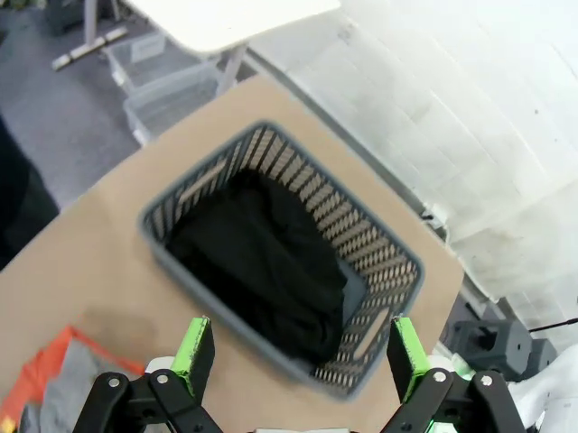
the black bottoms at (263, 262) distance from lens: 35.2cm
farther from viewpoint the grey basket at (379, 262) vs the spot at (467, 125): the spot at (467, 125)
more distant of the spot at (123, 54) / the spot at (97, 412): the spot at (123, 54)
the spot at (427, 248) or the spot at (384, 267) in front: the spot at (384, 267)
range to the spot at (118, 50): 138.3cm
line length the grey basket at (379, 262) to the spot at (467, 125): 120.2cm
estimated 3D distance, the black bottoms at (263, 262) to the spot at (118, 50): 161.4cm
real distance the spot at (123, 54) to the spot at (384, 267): 166.1cm
